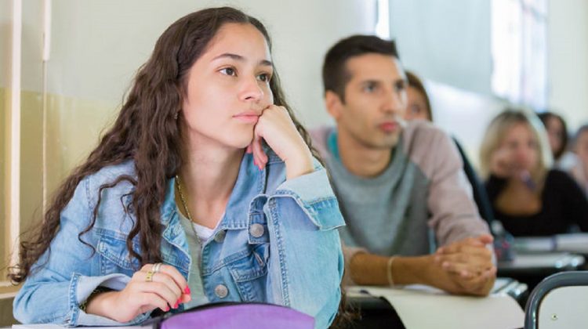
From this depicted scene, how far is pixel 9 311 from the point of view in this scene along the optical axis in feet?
5.82

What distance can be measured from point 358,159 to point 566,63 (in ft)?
17.0

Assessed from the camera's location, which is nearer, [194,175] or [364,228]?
[194,175]

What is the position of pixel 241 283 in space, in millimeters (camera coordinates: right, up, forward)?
(-105, -240, 1650)

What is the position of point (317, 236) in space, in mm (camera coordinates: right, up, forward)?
(46, -139, 1581)

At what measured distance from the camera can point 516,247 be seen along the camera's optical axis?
3.55m

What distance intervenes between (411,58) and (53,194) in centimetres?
250

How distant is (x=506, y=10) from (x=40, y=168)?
4.43m

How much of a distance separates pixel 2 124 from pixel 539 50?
5.63 m

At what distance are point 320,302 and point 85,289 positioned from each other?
0.43 meters

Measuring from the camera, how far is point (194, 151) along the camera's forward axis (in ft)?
5.66

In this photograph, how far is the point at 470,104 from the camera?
16.9 feet

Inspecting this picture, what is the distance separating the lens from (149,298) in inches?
52.9

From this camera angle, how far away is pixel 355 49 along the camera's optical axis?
2.81 meters

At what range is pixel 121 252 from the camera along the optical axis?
1.57m

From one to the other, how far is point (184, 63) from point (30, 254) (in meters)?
0.49

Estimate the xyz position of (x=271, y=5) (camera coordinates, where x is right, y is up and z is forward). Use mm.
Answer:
(-72, 512, 2654)

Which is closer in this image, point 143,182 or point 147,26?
point 143,182

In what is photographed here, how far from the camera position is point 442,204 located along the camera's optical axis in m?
2.60

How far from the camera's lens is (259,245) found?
1.67 metres

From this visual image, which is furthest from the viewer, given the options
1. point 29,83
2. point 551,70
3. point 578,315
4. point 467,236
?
point 551,70

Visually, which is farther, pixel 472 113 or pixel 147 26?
pixel 472 113

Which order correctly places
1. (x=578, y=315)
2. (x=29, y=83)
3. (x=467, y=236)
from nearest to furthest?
(x=578, y=315), (x=29, y=83), (x=467, y=236)
